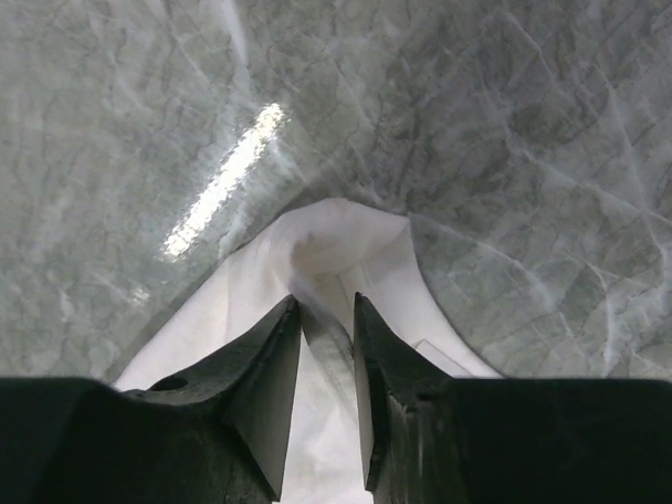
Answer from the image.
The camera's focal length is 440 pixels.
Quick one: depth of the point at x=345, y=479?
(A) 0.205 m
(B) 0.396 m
(A) 0.205 m
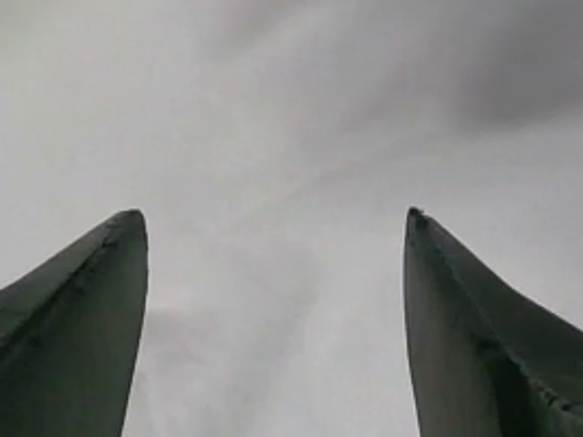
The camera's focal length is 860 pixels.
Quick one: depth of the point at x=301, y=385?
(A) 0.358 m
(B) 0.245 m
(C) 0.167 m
(B) 0.245 m
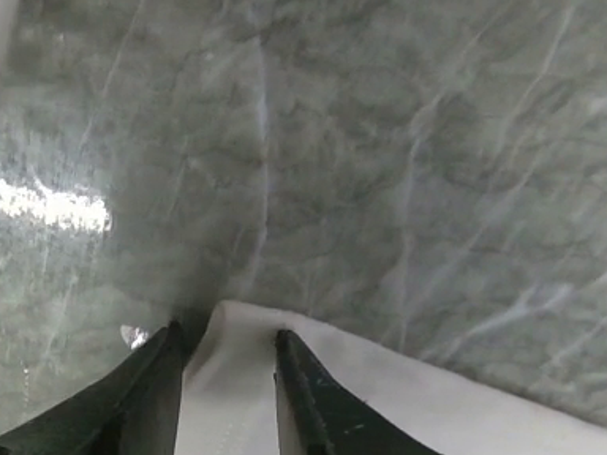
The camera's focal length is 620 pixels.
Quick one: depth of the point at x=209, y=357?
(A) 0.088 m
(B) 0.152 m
(B) 0.152 m
